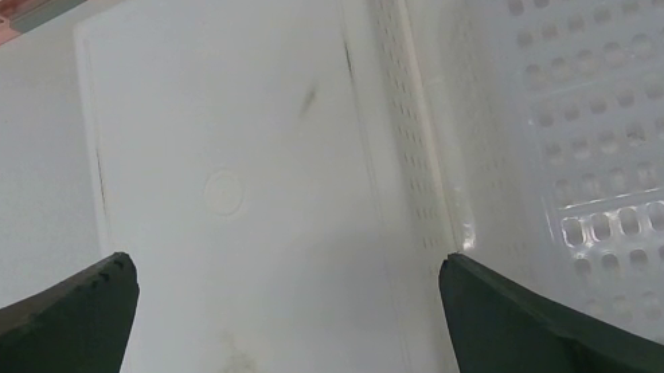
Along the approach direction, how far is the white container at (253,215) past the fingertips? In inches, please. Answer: 3.5in.
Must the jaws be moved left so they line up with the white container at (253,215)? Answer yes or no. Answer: yes
